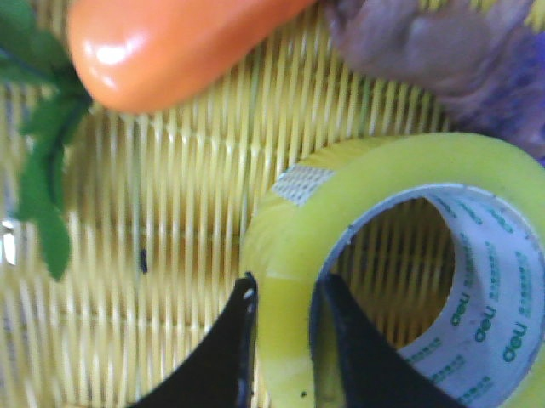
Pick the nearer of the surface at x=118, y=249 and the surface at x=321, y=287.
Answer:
the surface at x=321, y=287
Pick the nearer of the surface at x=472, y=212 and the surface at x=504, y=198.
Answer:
the surface at x=504, y=198
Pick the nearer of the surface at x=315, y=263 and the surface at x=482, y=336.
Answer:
the surface at x=315, y=263
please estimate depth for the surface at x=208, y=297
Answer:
0.174 metres
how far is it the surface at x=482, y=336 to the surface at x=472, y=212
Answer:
0.041 metres
